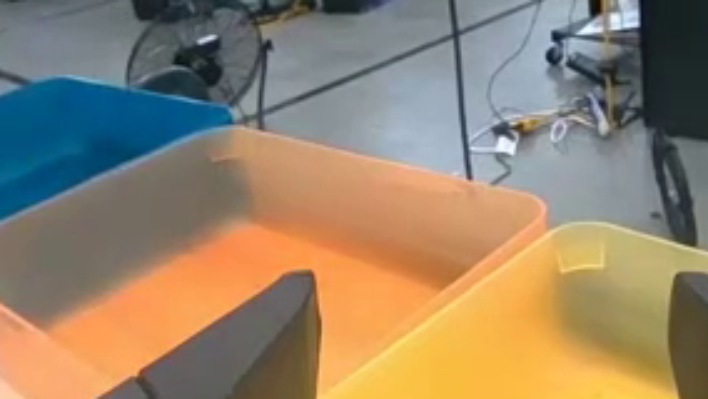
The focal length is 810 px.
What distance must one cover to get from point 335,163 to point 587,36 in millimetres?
2942

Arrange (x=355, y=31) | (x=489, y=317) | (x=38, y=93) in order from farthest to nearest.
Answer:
(x=355, y=31)
(x=38, y=93)
(x=489, y=317)

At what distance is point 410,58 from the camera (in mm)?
3883

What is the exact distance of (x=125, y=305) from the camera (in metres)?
0.473

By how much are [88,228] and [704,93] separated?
2.243 metres

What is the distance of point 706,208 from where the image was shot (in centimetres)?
207.6

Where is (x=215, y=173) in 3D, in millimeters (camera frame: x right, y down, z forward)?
(-85, -17, 512)

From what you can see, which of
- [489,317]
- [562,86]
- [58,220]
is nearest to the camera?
[489,317]

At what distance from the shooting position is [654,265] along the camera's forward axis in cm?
31.5

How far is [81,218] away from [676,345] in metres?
0.413

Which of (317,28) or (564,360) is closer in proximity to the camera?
(564,360)

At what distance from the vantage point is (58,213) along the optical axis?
456mm

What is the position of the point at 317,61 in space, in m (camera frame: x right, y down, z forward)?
(-0.175, -0.705, 4.111)

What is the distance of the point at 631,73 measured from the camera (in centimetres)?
290.0

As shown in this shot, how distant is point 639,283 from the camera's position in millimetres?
323

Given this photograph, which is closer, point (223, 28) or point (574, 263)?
point (574, 263)

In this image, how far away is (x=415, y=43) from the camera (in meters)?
4.081

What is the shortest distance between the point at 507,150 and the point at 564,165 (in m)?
0.224

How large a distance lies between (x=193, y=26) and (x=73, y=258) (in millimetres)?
2975

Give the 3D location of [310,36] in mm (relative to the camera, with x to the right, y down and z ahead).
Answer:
(-238, -929, 4594)

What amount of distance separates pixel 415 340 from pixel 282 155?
0.690ft

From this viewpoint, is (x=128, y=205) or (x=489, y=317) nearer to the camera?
(x=489, y=317)

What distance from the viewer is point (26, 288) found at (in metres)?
0.456
